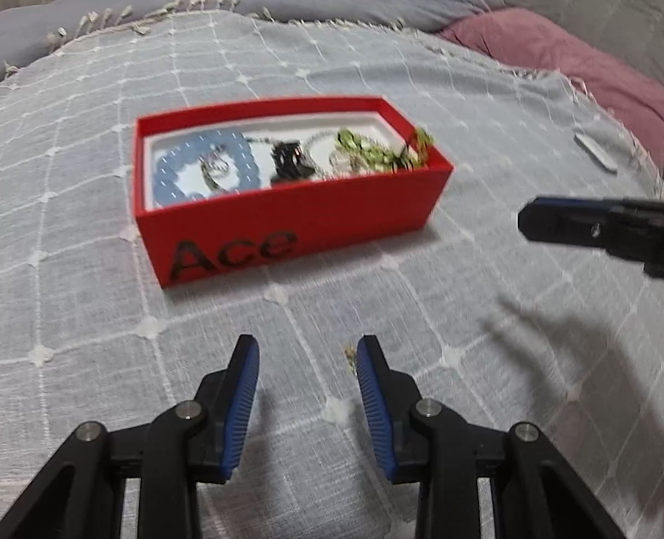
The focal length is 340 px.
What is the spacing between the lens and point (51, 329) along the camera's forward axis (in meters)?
0.138

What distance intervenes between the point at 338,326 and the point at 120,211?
0.532 ft

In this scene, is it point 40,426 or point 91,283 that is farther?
point 91,283

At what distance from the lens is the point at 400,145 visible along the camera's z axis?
0.734 feet

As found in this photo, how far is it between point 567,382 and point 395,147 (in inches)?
7.92

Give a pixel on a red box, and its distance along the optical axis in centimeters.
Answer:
(299, 229), 17.9 centimeters

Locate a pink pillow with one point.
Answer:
[568,59]

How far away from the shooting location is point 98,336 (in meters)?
0.145

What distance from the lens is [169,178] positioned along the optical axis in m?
0.164

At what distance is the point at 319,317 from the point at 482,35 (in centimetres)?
85.5

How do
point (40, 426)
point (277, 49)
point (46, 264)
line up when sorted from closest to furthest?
point (40, 426) < point (46, 264) < point (277, 49)

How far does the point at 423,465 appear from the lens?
0.064 metres

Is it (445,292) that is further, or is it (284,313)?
(445,292)

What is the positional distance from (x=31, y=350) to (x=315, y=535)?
0.174 m

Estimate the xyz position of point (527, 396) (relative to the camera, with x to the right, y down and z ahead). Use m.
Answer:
(0.117, 0.075, 0.166)

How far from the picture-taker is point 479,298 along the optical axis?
20.4 cm

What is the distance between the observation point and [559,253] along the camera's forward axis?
0.249m

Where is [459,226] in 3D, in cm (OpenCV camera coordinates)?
(9.7, -3.2, 24.3)

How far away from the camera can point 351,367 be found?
0.165 m
